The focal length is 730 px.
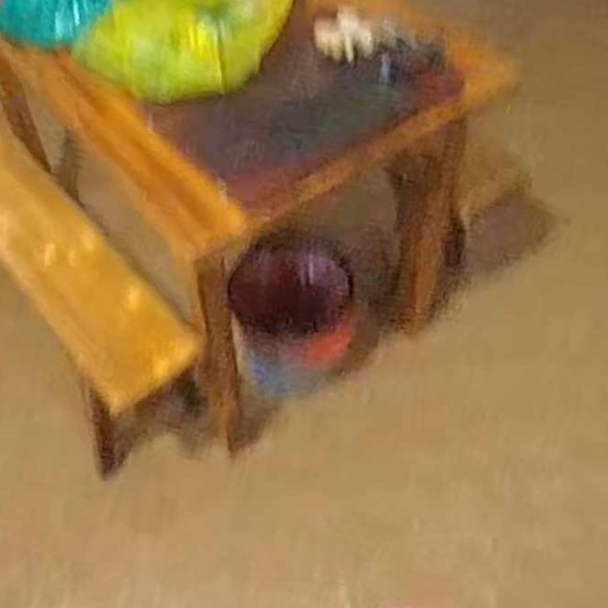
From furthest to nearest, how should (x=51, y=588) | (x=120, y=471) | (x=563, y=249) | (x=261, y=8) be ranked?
(x=563, y=249) > (x=120, y=471) > (x=51, y=588) > (x=261, y=8)

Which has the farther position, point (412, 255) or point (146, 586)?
point (412, 255)

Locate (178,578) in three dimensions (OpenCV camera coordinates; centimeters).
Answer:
(-22.8, 49.7, 131.4)

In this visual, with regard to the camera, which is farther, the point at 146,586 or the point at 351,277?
the point at 351,277

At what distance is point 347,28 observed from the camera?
1053 millimetres

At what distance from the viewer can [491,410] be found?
5.059ft

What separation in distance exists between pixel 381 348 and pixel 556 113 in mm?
1053

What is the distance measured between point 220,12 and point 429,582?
1026 mm

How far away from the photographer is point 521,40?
2.332 m

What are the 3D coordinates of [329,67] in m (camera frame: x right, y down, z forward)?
(0.035, -0.337, 1.043)

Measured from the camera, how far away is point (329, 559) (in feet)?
4.434

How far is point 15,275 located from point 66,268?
85mm

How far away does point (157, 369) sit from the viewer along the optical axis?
1104mm

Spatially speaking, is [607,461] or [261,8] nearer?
[261,8]

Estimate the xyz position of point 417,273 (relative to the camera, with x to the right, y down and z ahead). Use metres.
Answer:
(0.228, -0.062, 1.502)

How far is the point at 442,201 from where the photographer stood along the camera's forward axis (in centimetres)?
143.7

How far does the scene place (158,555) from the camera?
4.370 feet

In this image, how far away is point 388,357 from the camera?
5.025 ft

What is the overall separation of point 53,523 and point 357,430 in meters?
0.610

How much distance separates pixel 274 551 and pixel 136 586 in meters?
0.257

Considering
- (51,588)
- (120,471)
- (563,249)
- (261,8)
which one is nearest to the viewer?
(261,8)

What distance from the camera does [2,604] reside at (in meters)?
1.245

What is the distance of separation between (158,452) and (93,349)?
352 millimetres
